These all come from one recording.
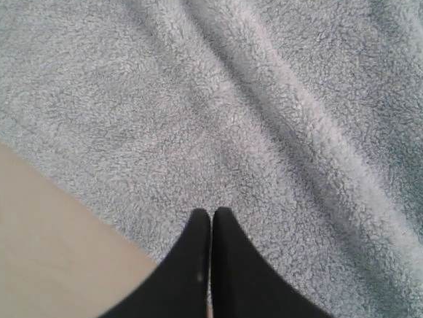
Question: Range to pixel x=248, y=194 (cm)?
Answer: approx. 21.8 cm

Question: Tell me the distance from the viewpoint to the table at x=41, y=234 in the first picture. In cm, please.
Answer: approx. 24.1 cm

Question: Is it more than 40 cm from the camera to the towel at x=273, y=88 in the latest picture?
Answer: no

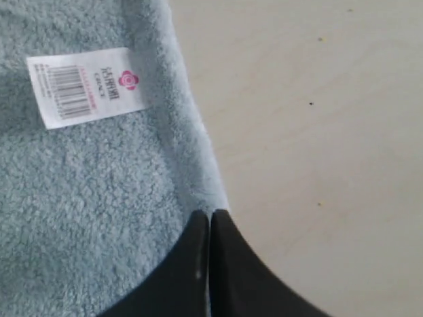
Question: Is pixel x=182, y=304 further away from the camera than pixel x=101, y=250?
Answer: no

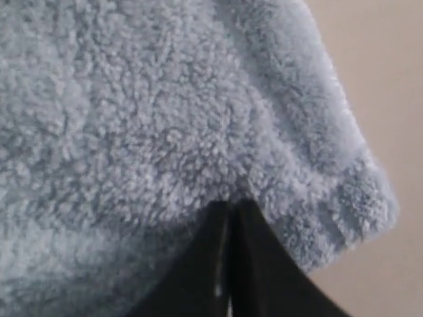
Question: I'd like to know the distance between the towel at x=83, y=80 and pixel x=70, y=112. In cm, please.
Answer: approx. 0.8 cm

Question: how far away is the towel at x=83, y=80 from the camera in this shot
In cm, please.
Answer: approx. 10.7 cm

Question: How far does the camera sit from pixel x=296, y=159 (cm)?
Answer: approx. 12.1 cm

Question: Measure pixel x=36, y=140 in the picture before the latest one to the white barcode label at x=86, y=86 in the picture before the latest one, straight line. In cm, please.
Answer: approx. 3.5 cm

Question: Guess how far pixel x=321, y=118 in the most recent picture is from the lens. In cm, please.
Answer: approx. 12.0 cm

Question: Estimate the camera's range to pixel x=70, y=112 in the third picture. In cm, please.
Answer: approx. 10.7 cm

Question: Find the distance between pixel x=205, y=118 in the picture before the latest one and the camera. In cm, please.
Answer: approx. 16.2 cm

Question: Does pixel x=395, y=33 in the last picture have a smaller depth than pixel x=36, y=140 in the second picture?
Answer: yes

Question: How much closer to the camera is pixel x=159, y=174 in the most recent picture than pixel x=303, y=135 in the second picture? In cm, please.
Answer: 5.1 cm

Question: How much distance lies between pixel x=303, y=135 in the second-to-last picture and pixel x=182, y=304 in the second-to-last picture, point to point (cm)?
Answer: approx. 11.8 cm

